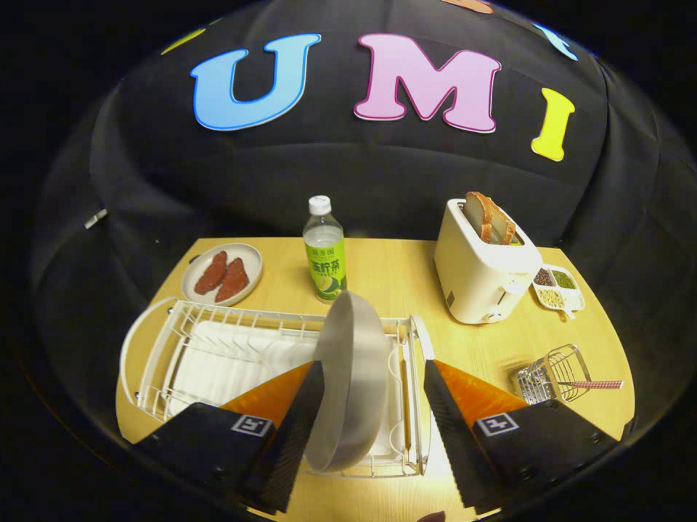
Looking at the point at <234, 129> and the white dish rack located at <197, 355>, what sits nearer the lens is the white dish rack located at <197, 355>.
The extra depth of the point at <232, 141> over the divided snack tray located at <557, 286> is 2.3 inches.
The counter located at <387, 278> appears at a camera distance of 18.2 inches.
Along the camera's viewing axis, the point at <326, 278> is 14.6 inches out.
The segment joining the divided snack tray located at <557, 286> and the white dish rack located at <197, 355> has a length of 29.5 inches.
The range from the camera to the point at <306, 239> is 13.2 inches.
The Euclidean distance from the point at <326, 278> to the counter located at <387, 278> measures 5.7 inches.
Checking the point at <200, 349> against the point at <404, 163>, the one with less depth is the point at <200, 349>.
